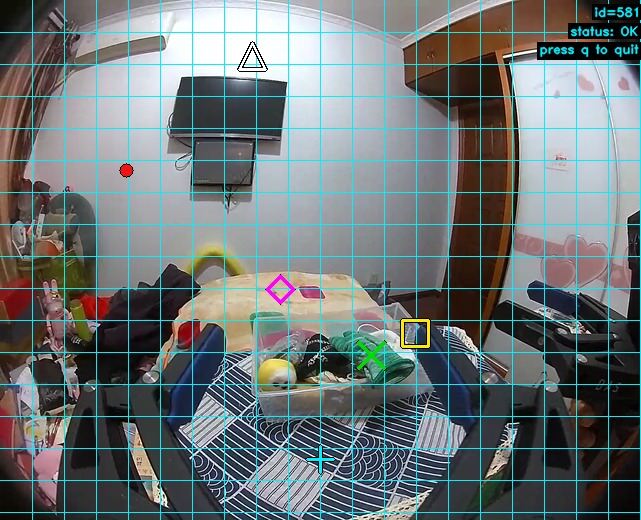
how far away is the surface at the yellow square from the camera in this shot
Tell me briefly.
364 millimeters.

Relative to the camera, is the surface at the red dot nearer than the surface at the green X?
no

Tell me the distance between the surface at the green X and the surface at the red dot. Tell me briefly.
Best guess: 1739 millimeters.

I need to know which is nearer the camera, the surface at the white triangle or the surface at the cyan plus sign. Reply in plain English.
The surface at the cyan plus sign, by the look of it.

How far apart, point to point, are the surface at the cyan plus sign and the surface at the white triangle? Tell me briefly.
Around 2008 millimeters, point to point.

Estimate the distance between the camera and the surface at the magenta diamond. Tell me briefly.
896 millimeters.

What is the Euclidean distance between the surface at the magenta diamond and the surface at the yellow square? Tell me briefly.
Somewhere around 611 millimeters.

